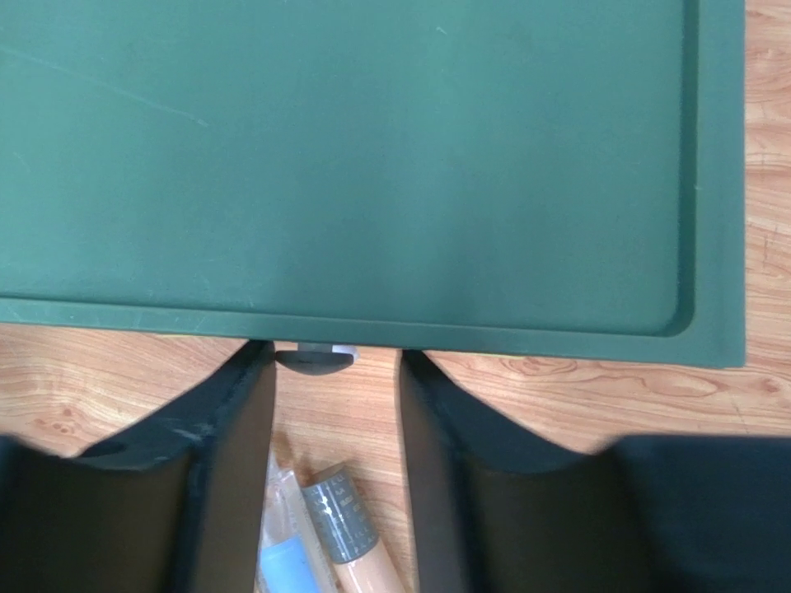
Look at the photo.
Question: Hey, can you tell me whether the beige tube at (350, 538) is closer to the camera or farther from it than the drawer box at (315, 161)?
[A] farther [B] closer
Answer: A

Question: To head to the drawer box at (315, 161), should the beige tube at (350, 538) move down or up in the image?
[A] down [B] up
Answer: B

